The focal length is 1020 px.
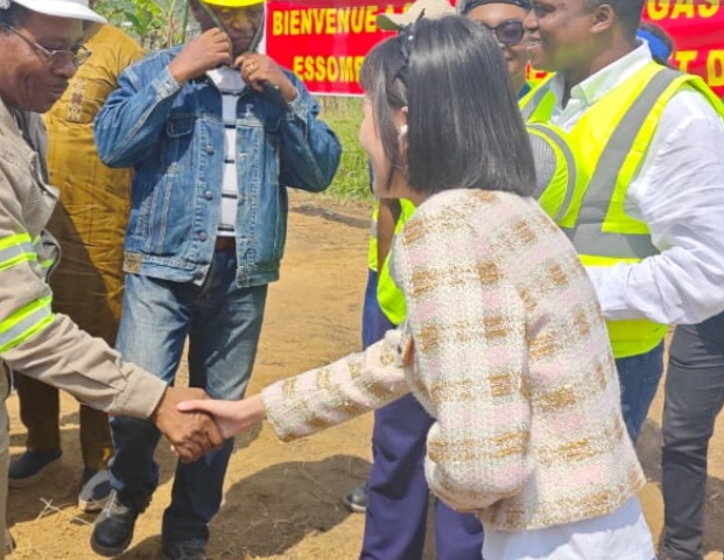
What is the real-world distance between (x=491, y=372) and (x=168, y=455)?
141 inches

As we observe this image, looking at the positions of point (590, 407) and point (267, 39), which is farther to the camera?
point (267, 39)

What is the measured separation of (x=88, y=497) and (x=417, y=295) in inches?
120

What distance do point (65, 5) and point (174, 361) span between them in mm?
1420

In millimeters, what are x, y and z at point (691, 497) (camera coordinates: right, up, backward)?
(1313, -865, -4005)

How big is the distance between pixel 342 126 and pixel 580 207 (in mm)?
12412

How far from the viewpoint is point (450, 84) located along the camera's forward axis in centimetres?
175

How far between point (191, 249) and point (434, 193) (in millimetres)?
1794

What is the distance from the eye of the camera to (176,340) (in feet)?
11.7

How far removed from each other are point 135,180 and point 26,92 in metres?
1.00

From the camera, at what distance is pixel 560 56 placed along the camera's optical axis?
2.81m

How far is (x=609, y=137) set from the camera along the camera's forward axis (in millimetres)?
2640

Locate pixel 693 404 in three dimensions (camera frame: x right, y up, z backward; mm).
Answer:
(1284, -482, -3914)

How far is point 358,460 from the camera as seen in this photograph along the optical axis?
512cm

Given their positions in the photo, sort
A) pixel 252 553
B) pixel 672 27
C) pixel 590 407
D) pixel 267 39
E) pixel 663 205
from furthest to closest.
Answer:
pixel 267 39 > pixel 672 27 > pixel 252 553 > pixel 663 205 > pixel 590 407

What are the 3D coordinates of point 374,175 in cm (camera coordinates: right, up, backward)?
(2, 19, -185)

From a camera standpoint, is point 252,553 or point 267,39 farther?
point 267,39

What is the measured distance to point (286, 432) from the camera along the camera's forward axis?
226 centimetres

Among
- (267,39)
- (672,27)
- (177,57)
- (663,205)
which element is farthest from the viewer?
(267,39)

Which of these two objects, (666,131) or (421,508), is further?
(421,508)

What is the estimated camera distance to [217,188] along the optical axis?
3.47 metres

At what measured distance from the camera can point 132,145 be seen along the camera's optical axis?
3.37 metres

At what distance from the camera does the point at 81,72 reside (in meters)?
4.15
